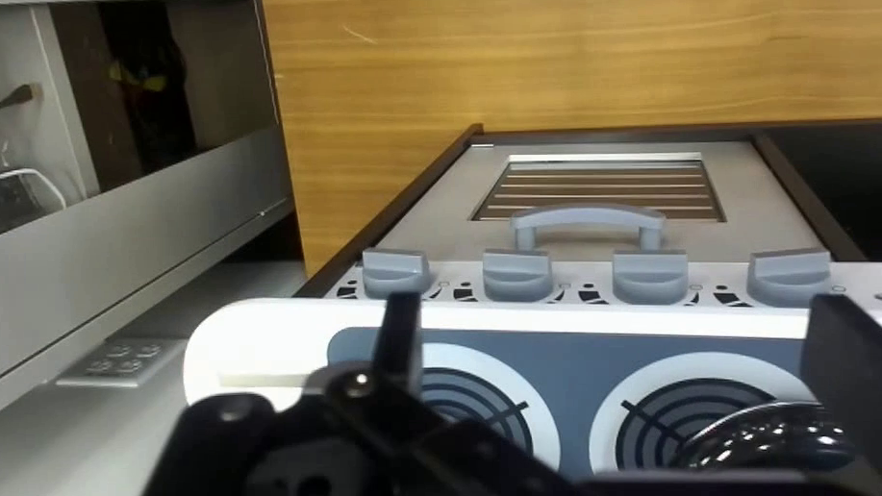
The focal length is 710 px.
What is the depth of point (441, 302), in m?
0.353
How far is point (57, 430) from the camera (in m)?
0.770
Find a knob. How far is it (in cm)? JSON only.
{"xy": [787, 274], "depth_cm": 34.9}
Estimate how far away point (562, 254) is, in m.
0.447
